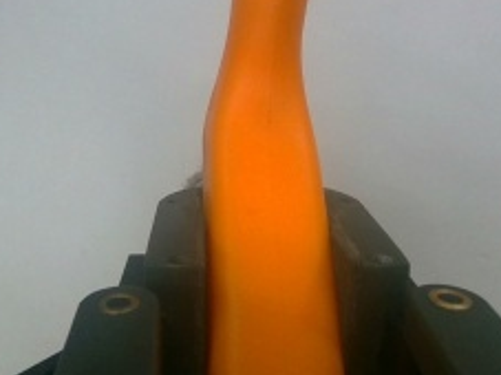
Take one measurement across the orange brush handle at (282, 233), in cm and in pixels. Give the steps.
Real span ~ 2.2 cm
Edges: (208, 233), (327, 233)
Span in pixels = 327 - 208 = 119 px
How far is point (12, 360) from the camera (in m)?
0.186
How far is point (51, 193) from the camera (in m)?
0.214
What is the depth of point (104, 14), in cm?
25.2
